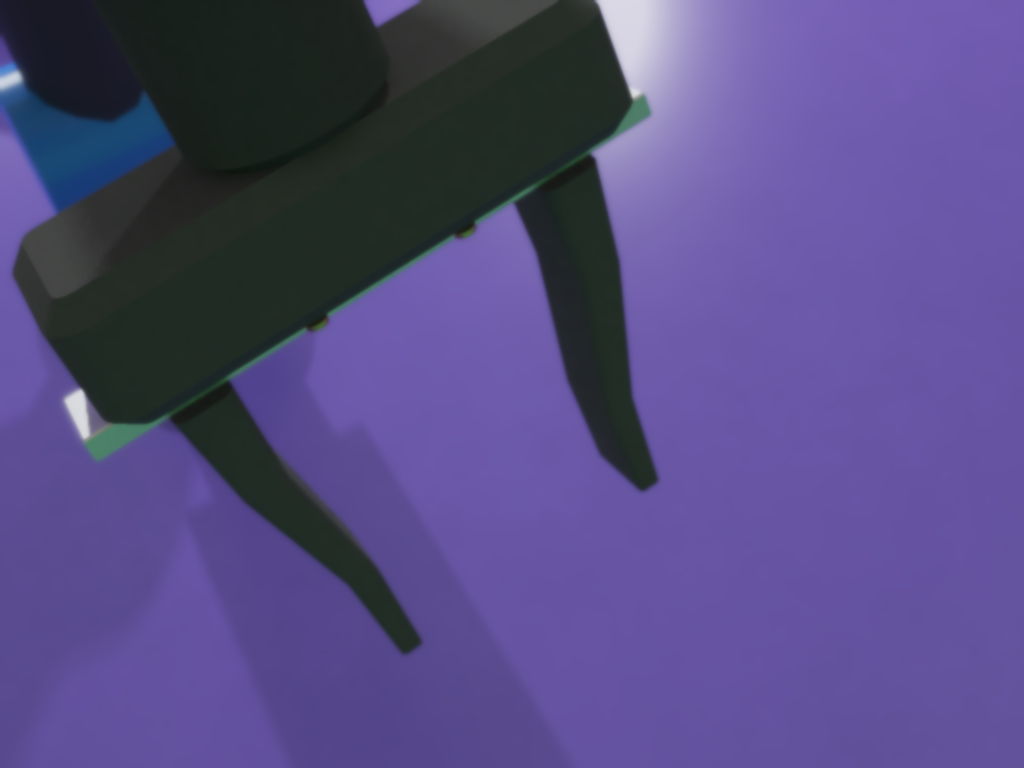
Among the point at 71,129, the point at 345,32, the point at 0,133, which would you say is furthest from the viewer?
the point at 0,133

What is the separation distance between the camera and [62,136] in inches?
28.04

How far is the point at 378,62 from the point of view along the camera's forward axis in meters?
0.26

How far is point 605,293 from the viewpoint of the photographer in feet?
1.02

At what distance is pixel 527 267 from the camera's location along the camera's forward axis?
84.2cm

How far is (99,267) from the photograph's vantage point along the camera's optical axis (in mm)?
256

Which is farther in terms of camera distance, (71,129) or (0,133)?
(0,133)

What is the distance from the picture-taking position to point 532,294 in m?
0.83

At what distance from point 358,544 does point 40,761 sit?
17.61 inches

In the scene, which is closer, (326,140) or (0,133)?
(326,140)

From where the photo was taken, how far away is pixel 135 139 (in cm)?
72.5

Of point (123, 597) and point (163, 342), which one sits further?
point (123, 597)

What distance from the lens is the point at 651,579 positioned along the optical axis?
73.2 cm

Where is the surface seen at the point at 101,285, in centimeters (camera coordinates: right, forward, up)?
(-7.1, 25.3, 1.7)

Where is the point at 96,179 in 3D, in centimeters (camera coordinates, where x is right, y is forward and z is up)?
(-20.8, 72.7, 10.2)

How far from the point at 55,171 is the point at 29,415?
0.513 feet

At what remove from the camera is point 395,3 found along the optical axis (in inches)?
38.04

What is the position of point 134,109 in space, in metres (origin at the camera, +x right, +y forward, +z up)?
(-0.187, 0.722, 0.136)

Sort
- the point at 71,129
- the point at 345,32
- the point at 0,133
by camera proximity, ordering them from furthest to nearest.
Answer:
the point at 0,133 > the point at 71,129 > the point at 345,32

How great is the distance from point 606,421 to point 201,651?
445 millimetres

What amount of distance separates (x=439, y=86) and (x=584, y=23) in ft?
0.10

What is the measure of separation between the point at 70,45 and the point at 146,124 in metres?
0.06

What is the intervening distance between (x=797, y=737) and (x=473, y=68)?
494mm
